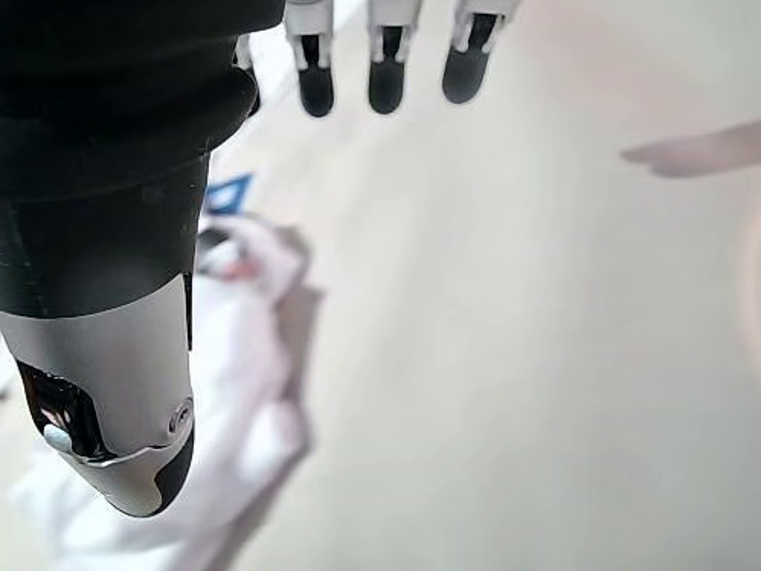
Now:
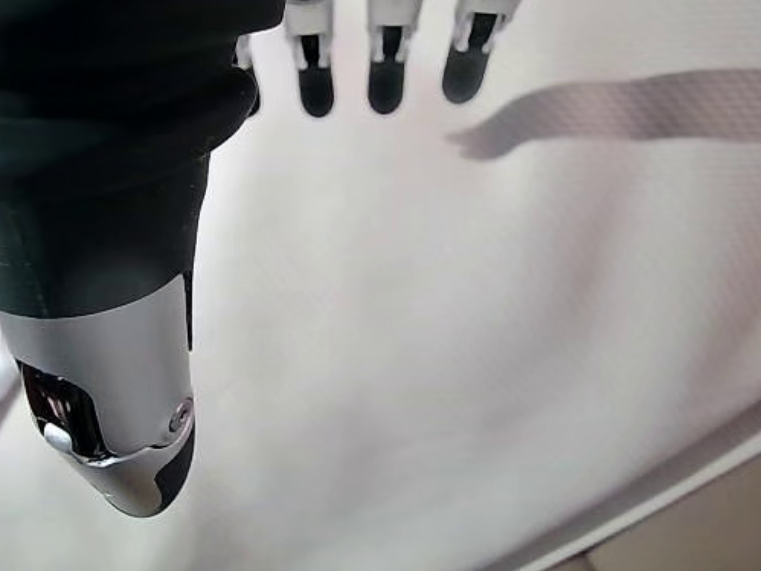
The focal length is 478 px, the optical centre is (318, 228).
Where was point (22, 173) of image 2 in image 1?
on the gripper
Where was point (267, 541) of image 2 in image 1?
out of view
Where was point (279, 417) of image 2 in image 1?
[600, 537]
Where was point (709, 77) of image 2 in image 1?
out of view
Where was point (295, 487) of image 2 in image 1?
out of view
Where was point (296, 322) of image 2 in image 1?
[622, 429]
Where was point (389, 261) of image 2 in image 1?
[752, 364]
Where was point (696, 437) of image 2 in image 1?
out of view
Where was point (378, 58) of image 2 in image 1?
on the gripper
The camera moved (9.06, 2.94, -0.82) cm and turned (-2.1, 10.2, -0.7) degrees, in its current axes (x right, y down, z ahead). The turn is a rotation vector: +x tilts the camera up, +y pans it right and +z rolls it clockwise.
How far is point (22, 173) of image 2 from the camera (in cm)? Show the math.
Same point in image 1: it moves with the camera, so can't triangulate
Depth ≈ 4.8 cm
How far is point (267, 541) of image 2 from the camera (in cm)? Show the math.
Same point in image 1: out of view, so can't triangulate
Depth ≈ 23.5 cm
